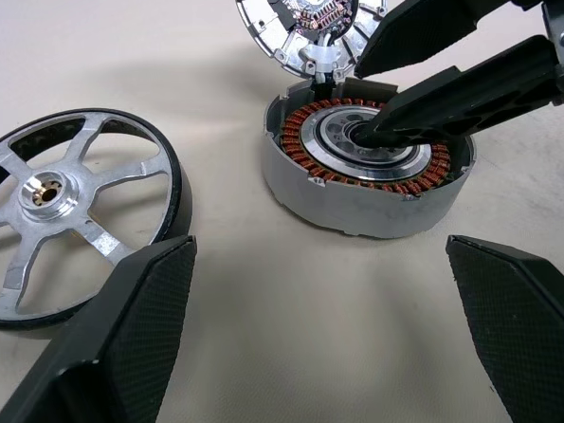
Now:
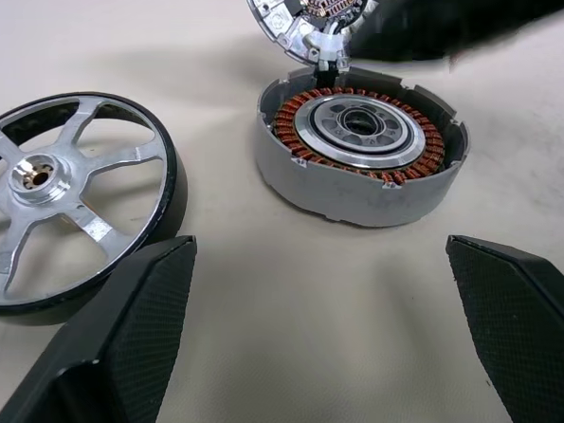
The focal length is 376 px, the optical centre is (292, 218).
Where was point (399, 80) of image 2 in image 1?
[395, 87]
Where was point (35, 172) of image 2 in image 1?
[44, 188]
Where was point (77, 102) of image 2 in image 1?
[82, 119]
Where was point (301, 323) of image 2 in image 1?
[308, 333]
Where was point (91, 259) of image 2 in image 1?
[100, 273]
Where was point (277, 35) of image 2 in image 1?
[273, 50]
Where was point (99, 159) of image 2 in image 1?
[105, 175]
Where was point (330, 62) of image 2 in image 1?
[326, 74]
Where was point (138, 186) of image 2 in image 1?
[144, 199]
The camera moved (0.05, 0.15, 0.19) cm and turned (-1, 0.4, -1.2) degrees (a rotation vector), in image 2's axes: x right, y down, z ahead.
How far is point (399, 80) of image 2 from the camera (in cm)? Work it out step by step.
Match in image 1: (395, 87)
Lens distortion: small
Corrected for the turn = (395, 87) rotated by (1, -0.4, 1.2) degrees = (396, 82)
Shift in x = 396 − 399 = -3 px, too small to triangulate
Depth ≈ 18.4 cm
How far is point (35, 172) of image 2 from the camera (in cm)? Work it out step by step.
Match in image 1: (44, 188)
Lens distortion: small
Corrected for the turn = (44, 188) rotated by (1, -0.4, 1.2) degrees = (41, 176)
Shift in x = 41 − 35 = 6 px, too small to triangulate
Depth ≈ 12.8 cm
